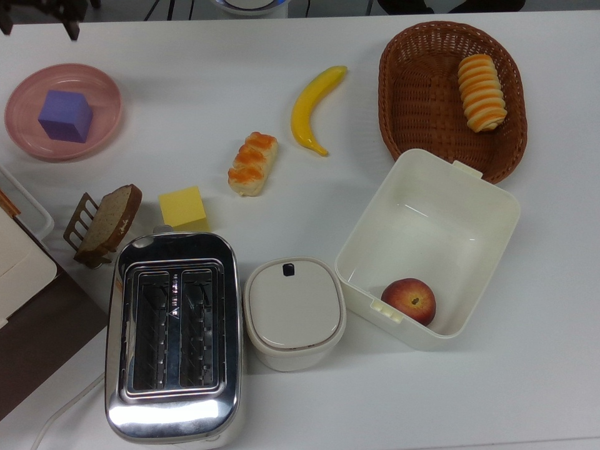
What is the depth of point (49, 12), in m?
0.691
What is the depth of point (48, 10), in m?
0.688
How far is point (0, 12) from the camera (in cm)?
72.7
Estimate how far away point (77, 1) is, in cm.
68.9
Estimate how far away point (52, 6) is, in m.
0.692
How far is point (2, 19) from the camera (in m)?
0.731
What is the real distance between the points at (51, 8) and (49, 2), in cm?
1.2
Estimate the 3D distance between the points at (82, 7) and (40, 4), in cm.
5.1
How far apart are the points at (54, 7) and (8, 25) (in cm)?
10.1
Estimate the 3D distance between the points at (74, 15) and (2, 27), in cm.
11.6
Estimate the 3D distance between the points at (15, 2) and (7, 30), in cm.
7.4
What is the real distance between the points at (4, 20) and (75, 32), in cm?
9.4
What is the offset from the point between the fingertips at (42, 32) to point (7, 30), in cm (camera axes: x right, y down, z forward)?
-4.2, 0.0, -0.8
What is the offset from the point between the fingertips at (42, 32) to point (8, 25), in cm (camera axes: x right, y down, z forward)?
-4.2, -0.6, -0.7
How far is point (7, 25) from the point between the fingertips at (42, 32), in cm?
4.3
